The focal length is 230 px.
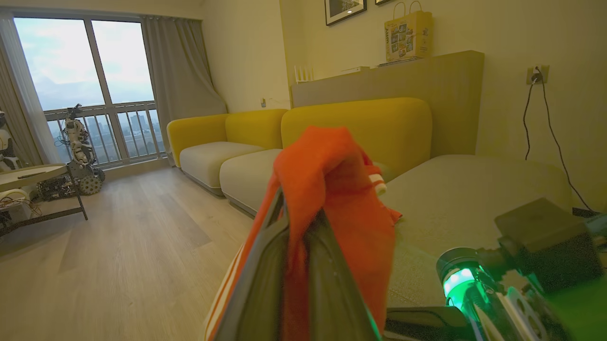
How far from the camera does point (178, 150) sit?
2692 mm

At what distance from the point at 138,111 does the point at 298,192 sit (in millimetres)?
3990

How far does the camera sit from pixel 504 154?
125.7 centimetres

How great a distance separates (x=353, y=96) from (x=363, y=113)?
1.315 ft

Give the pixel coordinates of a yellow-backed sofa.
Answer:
(355, 123)

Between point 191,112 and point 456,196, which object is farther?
point 191,112

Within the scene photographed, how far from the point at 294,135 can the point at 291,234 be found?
1.812m

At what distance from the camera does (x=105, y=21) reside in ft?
9.510

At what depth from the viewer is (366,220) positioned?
0.331 ft

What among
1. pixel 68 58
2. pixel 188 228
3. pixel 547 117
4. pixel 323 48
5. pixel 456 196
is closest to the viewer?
pixel 456 196

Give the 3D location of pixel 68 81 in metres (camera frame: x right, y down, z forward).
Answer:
(-2.905, -1.031, 2.749)

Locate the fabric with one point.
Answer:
(332,180)

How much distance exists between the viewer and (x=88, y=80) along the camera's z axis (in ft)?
9.432

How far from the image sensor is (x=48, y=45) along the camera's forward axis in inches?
102.31

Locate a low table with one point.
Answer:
[28,175]

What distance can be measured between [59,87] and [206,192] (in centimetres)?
248.7

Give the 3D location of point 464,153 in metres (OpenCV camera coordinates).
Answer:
(0.908, -0.058, 1.264)

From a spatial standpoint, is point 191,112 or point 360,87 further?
point 191,112

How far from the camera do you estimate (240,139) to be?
2.668 m

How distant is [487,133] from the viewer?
129.8 centimetres
